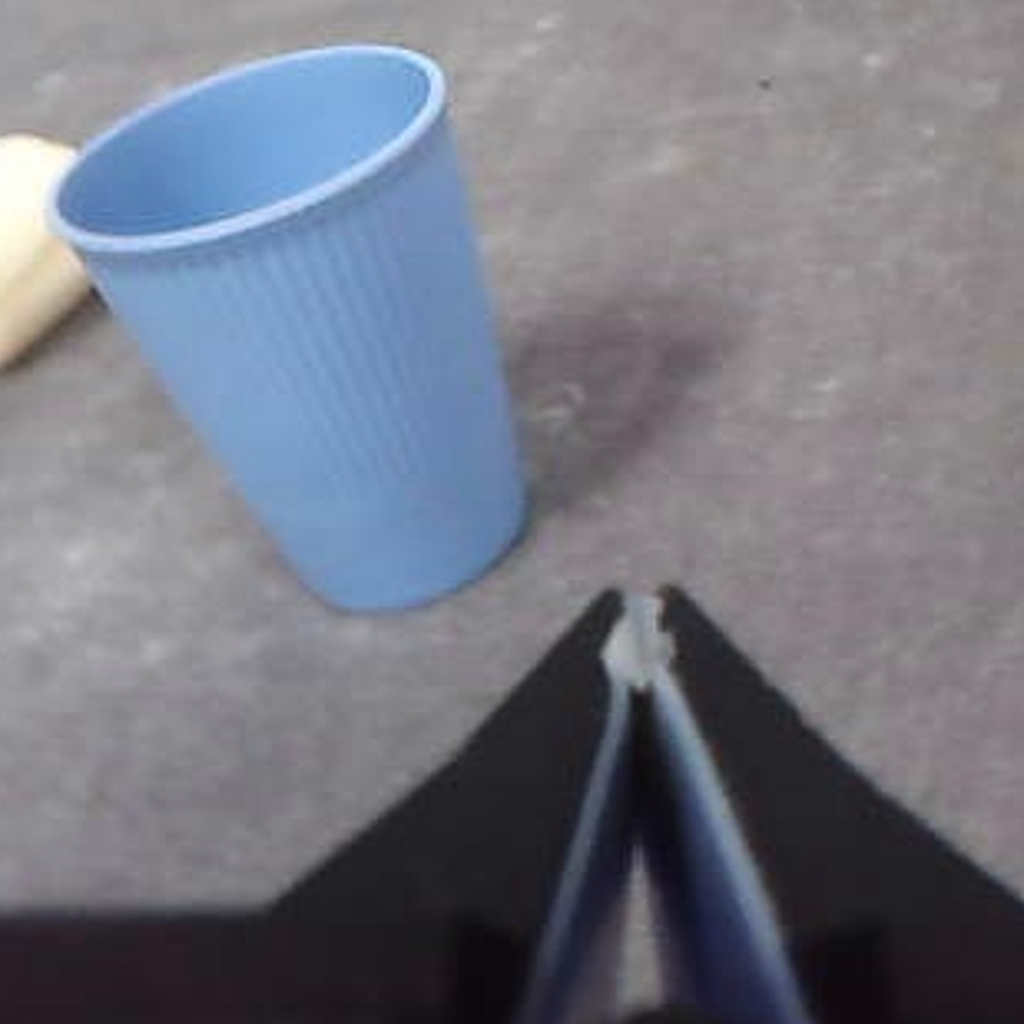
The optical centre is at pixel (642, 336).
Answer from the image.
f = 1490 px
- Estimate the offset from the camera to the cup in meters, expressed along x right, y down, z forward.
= (-0.065, -0.018, 0.263)
